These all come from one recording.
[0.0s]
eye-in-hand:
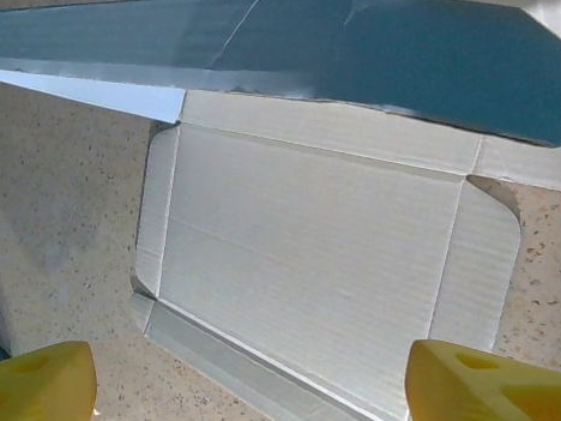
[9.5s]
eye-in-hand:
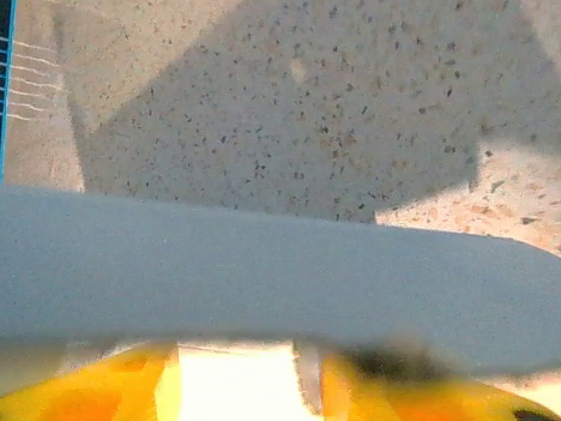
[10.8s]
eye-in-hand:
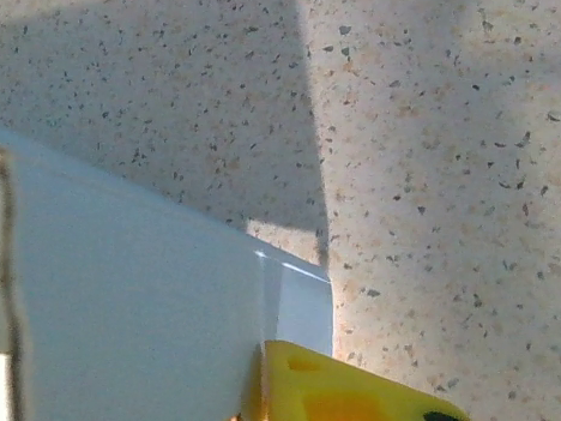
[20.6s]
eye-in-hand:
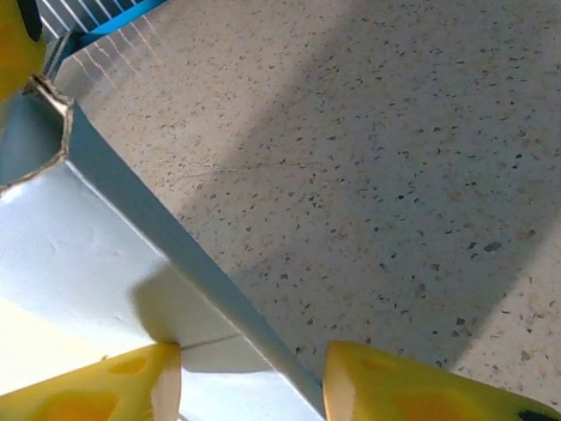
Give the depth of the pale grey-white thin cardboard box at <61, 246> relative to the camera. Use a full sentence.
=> The image puts the pale grey-white thin cardboard box at <61, 246> at a depth of 2.6 inches.
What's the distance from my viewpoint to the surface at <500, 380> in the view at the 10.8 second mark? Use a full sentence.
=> The range from the camera to the surface at <500, 380> in the view at the 10.8 second mark is 5.6 inches.
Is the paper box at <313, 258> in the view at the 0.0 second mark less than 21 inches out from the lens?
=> yes
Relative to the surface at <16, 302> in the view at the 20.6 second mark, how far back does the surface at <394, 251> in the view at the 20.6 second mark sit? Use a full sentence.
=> Measured from the camera, the surface at <394, 251> in the view at the 20.6 second mark sits behind the surface at <16, 302> in the view at the 20.6 second mark by 4.3 inches.
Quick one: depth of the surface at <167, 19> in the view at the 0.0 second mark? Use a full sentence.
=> The distance between the lens and the surface at <167, 19> in the view at the 0.0 second mark is 5.4 inches.
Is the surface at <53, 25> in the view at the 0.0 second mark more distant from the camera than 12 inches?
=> no
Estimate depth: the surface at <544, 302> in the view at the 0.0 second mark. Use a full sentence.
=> Relative to the camera, the surface at <544, 302> in the view at the 0.0 second mark sits at a depth of 8.0 inches.
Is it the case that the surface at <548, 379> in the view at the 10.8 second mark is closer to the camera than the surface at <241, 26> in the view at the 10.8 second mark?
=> yes
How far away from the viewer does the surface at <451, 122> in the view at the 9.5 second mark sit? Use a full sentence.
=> The surface at <451, 122> in the view at the 9.5 second mark appears at a camera distance of 4.9 inches.
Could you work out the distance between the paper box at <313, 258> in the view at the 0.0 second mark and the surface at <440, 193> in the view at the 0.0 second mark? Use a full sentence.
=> The distance separating the paper box at <313, 258> in the view at the 0.0 second mark and the surface at <440, 193> in the view at the 0.0 second mark is roughly 3.1 inches.
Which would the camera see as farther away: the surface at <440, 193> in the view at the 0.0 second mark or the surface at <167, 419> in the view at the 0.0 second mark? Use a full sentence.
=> Of the surface at <440, 193> in the view at the 0.0 second mark and the surface at <167, 419> in the view at the 0.0 second mark, the more distant from the viewpoint is the surface at <167, 419> in the view at the 0.0 second mark.
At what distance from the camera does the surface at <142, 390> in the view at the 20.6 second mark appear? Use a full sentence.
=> Relative to the camera, the surface at <142, 390> in the view at the 20.6 second mark sits at a depth of 2.8 inches.
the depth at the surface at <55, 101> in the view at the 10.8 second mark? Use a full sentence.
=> The surface at <55, 101> in the view at the 10.8 second mark has a depth from the camera of 8.5 inches.
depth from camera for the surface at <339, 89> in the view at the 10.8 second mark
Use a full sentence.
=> The distance from the camera to the surface at <339, 89> in the view at the 10.8 second mark is 6.8 inches.
